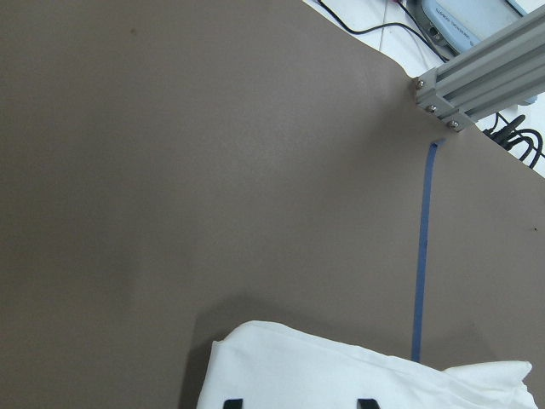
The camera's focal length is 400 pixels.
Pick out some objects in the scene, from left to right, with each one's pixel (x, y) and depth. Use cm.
- white cloth: [264, 365], 23.1 cm
- blue tape strip: [421, 277], 33.7 cm
- aluminum profile bar: [507, 68], 31.9 cm

